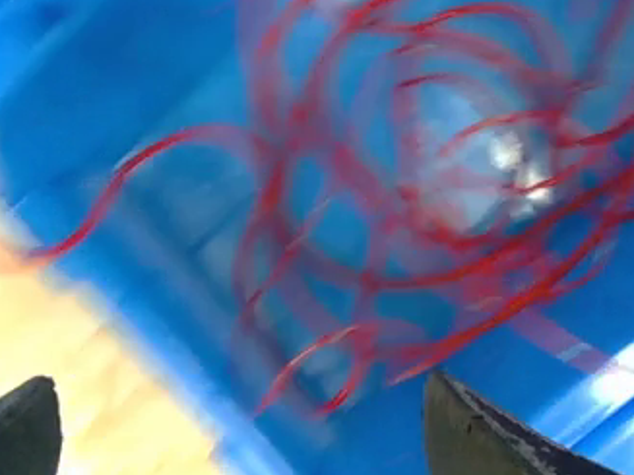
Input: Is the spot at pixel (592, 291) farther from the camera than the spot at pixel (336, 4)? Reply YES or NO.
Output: NO.
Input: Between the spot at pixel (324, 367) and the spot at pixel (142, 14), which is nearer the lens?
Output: The spot at pixel (142, 14).
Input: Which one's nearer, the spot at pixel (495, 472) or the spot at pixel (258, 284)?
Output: The spot at pixel (495, 472).
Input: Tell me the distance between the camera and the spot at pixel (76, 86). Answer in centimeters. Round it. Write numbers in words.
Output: Nineteen centimetres.
